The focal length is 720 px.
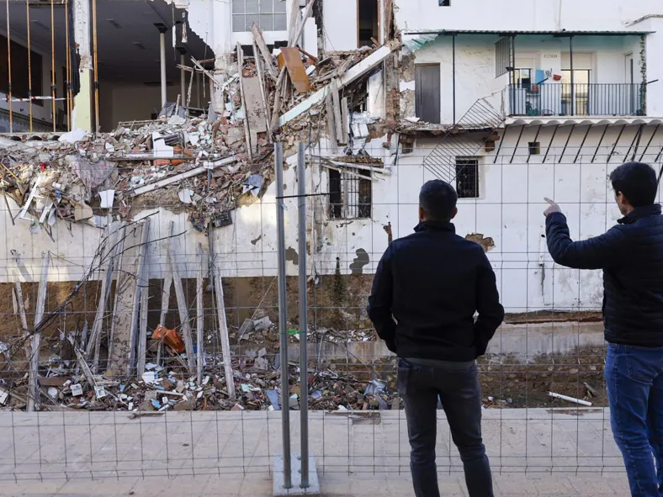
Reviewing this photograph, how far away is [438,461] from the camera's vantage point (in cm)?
522

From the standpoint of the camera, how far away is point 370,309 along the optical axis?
3.82m

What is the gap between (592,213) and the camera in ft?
62.5

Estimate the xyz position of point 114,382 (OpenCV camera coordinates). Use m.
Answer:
(-3.73, 2.29, 12.23)

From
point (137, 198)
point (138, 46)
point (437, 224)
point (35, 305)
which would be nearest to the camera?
point (437, 224)

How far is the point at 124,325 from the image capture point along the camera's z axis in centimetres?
1346

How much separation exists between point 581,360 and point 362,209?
21.7 ft

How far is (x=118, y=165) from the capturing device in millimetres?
18545

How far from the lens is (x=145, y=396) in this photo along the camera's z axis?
11.8 metres

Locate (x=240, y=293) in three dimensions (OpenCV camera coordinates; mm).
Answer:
(-2151, 1045, 16794)

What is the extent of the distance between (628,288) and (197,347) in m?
10.1

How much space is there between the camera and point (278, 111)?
63.1 ft

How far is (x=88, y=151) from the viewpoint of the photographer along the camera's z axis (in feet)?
61.1

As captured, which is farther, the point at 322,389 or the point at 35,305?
the point at 35,305

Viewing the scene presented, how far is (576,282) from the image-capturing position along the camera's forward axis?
657 inches

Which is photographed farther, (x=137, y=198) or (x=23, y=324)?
(x=137, y=198)

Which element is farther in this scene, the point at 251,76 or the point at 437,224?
the point at 251,76

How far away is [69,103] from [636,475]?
69.9 feet

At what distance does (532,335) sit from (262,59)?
453 inches

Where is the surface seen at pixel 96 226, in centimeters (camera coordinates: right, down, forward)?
(-590, -55, 1772)

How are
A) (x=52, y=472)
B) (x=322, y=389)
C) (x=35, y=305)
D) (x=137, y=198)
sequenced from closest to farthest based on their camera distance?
(x=52, y=472)
(x=322, y=389)
(x=35, y=305)
(x=137, y=198)

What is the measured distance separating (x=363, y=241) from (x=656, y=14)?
1100cm

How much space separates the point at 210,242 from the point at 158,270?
2.32 meters
